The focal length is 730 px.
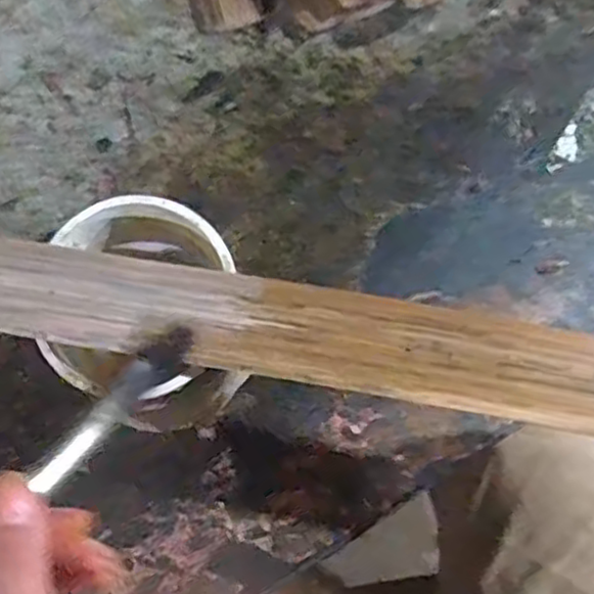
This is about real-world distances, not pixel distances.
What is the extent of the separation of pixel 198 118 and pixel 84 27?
105mm

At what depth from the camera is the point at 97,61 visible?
0.50m

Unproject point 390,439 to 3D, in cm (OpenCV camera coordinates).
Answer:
(5.5, 8.6, 43.0)

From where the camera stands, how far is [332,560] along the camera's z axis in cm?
89.6

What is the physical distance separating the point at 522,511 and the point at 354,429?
17.8 cm

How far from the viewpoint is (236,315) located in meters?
0.32

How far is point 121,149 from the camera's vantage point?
485 millimetres

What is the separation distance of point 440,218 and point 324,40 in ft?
0.49

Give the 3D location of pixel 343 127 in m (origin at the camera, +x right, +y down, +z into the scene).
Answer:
(0.029, -0.109, 0.493)

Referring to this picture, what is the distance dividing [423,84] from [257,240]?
15.9 centimetres

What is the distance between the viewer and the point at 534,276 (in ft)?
1.53

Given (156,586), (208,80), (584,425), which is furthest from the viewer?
(208,80)

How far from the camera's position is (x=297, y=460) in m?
0.43

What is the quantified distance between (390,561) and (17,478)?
0.73 metres

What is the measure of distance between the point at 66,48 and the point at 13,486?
35.1cm

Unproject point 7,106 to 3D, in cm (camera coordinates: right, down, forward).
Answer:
(-19.1, -12.3, 49.0)

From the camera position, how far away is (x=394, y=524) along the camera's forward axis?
2.964ft

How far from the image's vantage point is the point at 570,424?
0.31 meters

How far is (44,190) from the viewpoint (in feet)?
1.55

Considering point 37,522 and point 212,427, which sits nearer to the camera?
point 37,522

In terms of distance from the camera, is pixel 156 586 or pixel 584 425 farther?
pixel 156 586

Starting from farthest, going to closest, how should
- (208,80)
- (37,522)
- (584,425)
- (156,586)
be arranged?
1. (208,80)
2. (156,586)
3. (584,425)
4. (37,522)
